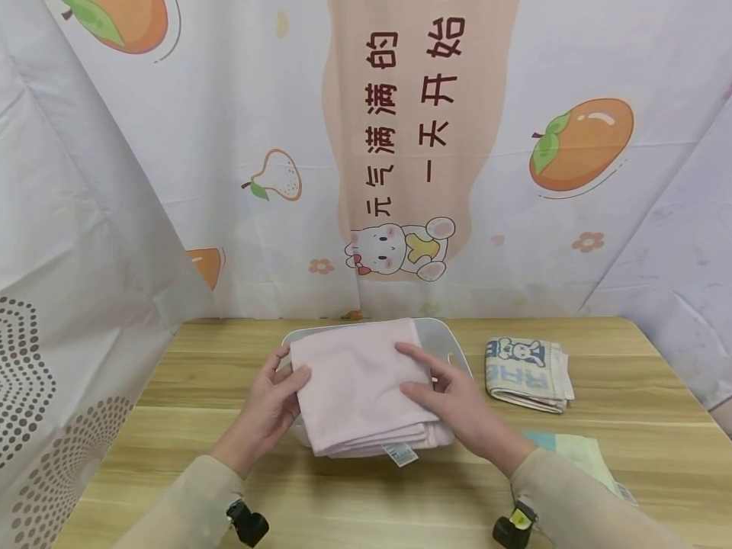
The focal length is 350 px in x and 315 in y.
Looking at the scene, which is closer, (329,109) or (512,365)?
(329,109)

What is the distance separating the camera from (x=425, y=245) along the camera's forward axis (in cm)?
66.3

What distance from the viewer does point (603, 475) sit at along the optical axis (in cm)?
51.6

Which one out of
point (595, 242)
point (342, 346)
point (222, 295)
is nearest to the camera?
point (342, 346)

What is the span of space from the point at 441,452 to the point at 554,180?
499mm

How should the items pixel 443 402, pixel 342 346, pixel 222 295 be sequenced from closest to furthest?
pixel 443 402, pixel 342 346, pixel 222 295

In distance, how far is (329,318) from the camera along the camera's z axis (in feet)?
2.705

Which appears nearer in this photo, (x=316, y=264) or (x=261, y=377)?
(x=261, y=377)

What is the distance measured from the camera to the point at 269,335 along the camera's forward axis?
31.26 inches

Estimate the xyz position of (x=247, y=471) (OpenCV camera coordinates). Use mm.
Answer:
(-138, 255, 400)

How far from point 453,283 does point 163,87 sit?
0.600 m

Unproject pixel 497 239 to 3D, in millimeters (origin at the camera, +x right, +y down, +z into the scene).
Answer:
(229, -69, 648)

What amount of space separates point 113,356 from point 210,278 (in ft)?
0.742

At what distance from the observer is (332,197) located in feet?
1.983

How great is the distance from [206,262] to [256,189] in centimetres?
17.5

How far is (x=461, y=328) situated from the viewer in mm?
782

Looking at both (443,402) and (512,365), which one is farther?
(512,365)

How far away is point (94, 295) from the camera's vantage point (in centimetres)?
54.7

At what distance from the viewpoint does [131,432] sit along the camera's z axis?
1.949 feet

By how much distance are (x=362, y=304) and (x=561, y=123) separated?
48.8 cm

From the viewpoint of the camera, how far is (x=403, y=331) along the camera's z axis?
0.494m

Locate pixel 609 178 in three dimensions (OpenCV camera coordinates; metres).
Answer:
(0.370, -0.164, 0.582)

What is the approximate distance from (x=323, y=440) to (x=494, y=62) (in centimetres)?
56.0
